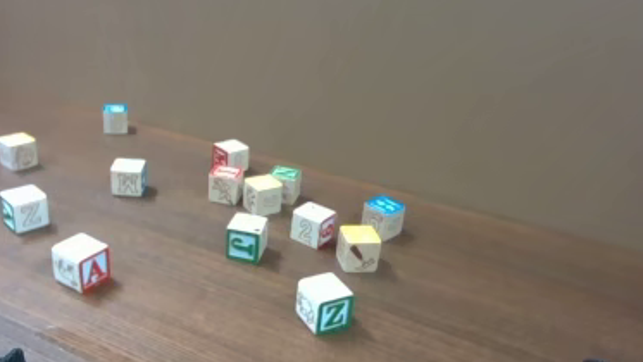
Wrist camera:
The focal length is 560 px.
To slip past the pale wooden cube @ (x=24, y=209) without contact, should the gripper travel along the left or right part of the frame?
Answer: Right.
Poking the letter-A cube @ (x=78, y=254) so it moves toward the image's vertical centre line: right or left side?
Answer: Left.
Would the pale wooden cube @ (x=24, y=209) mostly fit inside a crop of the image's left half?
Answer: Yes.
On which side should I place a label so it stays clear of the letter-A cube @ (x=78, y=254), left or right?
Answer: Right.
